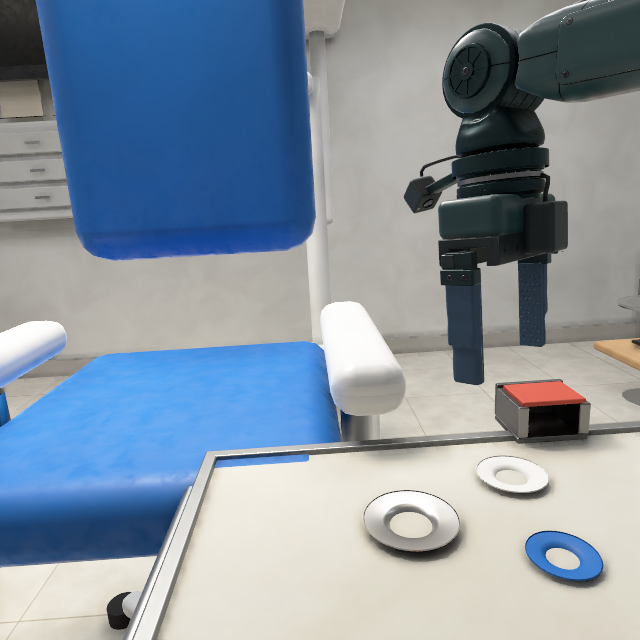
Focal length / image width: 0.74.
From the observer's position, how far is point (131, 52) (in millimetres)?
1155

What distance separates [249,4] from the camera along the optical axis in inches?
44.89

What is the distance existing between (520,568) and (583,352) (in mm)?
3578

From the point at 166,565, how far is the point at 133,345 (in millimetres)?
3539

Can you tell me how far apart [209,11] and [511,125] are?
108.1 centimetres

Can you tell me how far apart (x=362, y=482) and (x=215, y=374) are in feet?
1.85

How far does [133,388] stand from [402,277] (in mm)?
2926

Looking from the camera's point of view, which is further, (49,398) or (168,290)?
(168,290)

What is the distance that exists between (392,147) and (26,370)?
3064 millimetres

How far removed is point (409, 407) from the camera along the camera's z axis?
9.236 ft

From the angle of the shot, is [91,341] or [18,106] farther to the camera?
[91,341]

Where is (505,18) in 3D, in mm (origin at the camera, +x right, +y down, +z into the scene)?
(1296, -2107, 3352)

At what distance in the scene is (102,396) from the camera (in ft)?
3.35

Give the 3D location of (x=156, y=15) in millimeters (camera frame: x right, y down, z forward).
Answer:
(-388, -723, 1139)

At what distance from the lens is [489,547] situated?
0.52 metres

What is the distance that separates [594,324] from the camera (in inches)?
152.93

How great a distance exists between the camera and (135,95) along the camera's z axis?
1177mm

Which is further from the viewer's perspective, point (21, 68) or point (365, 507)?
point (21, 68)

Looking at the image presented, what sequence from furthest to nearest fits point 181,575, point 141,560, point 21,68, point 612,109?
1. point 612,109
2. point 21,68
3. point 141,560
4. point 181,575

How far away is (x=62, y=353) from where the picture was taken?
378.8 centimetres

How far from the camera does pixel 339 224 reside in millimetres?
3635

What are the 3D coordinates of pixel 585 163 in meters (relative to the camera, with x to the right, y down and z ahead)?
(1.990, -1.173, 3.596)

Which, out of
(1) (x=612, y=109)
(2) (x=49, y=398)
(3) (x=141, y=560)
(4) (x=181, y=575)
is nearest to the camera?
(4) (x=181, y=575)
